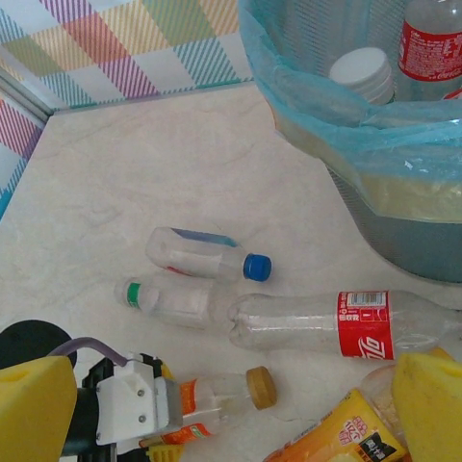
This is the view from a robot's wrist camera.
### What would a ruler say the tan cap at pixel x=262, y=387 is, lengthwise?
About 3.9 centimeters

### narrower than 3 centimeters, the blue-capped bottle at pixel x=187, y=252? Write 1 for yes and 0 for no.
0

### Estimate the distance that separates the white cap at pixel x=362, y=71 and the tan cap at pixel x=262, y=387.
About 29.4 centimeters

